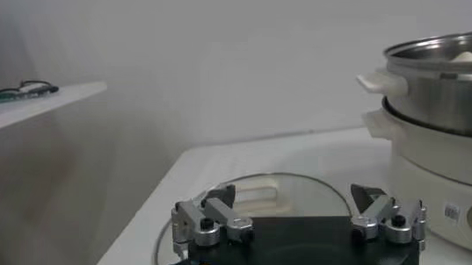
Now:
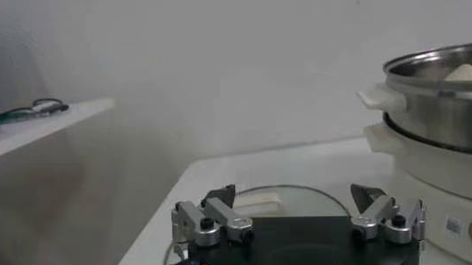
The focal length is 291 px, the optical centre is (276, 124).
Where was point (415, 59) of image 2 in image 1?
[416, 46]
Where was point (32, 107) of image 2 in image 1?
[19, 88]
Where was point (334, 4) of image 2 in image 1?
out of view
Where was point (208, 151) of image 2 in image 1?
[203, 139]
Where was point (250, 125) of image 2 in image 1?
[246, 113]
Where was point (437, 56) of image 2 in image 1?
[438, 44]
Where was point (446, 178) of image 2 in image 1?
[444, 163]
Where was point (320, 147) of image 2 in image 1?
[316, 137]
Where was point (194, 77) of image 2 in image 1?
[189, 63]
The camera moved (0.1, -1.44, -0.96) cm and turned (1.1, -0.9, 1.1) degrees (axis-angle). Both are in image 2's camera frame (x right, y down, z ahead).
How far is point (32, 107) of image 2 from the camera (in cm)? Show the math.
Same point in image 1: (19, 88)
Lens distortion: small
Without the rotation = (19, 88) rotated by (-1.1, 0.9, -1.1) degrees = (27, 99)
Disparity in y = 99 - 107 = -8 px, too small to triangulate
Depth by eye ≈ 55.4 cm
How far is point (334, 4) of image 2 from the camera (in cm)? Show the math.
Same point in image 1: out of view, so can't triangulate
Depth by eye ≈ 65.4 cm
